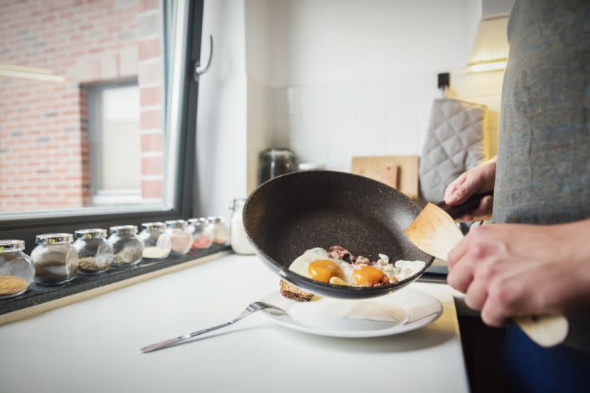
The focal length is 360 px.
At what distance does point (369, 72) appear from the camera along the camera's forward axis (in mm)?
1700

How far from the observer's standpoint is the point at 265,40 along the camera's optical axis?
180 centimetres

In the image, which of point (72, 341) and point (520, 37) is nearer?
point (520, 37)

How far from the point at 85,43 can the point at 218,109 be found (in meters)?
0.56

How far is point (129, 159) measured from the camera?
1402 millimetres

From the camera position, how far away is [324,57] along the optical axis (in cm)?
177

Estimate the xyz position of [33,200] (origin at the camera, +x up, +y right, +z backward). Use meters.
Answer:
(-0.01, -0.69, -0.96)

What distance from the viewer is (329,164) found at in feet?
5.72

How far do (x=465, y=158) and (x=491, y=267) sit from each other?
120cm

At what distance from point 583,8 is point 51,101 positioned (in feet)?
4.06

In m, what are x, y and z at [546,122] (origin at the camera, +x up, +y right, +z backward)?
(0.08, 0.29, -0.42)

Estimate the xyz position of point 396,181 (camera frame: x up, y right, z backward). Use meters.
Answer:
(0.07, 0.43, -1.56)

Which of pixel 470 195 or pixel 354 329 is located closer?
pixel 354 329

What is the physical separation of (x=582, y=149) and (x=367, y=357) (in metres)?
0.37

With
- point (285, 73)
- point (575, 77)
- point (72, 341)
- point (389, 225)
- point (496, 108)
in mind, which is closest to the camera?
point (575, 77)

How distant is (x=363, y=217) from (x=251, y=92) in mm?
1020

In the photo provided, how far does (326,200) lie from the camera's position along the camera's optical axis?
83cm

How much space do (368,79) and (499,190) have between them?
134 centimetres

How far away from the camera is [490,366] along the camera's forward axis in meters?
1.04

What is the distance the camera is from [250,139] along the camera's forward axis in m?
1.60

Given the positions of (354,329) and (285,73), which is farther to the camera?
(285,73)

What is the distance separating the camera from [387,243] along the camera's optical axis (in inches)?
30.4

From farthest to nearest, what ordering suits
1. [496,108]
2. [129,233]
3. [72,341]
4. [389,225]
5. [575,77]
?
[496,108] > [129,233] > [389,225] > [72,341] > [575,77]
